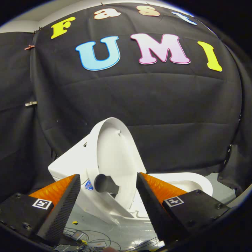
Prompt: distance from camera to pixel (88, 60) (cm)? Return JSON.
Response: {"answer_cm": 64.8}

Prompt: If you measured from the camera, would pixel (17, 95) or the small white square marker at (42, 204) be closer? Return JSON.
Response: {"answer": "small white square marker at (42, 204)"}

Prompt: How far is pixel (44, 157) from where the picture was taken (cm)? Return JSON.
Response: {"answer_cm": 86.2}

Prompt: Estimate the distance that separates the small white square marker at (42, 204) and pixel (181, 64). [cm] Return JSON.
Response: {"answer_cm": 88.6}

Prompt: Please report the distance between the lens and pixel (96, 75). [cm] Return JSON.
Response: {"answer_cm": 68.9}

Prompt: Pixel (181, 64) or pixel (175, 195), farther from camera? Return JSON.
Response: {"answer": "pixel (181, 64)"}

